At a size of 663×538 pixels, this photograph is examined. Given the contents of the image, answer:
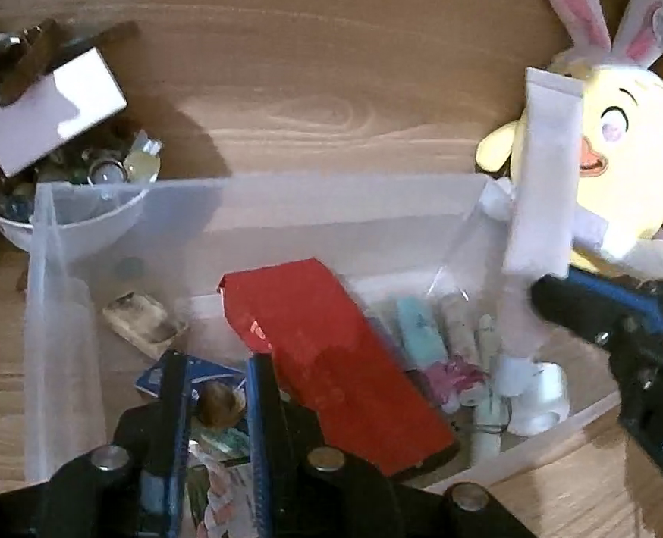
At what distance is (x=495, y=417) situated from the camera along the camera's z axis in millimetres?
226

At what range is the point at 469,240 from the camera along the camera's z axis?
0.307 meters

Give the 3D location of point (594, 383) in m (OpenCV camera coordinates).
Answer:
(0.147, 0.061, 0.221)

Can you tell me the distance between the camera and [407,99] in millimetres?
349

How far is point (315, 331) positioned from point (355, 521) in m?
0.153

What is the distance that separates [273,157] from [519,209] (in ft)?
0.686

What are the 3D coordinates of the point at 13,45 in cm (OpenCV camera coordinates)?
(-15.3, -11.5, 17.3)

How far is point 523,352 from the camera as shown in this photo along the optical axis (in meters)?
0.202

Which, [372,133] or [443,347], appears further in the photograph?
[372,133]

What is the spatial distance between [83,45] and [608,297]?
0.841 ft

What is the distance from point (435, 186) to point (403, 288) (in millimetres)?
71

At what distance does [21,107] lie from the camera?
0.574 ft

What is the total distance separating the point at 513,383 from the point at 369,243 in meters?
0.118

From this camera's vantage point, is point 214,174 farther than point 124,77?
Yes

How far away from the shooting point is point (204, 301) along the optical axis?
25.1 cm

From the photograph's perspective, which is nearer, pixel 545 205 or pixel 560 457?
pixel 545 205

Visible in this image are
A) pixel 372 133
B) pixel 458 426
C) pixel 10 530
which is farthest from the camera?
pixel 372 133

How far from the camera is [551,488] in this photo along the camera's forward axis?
22.1 cm

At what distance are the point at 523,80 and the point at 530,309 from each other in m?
0.278

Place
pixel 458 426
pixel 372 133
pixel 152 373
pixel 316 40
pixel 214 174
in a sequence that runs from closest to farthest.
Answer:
pixel 152 373
pixel 458 426
pixel 316 40
pixel 214 174
pixel 372 133

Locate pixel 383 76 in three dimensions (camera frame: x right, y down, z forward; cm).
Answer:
(4.4, -14.2, 32.7)

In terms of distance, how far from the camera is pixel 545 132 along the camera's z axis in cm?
17.0

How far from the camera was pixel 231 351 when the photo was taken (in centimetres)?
23.2
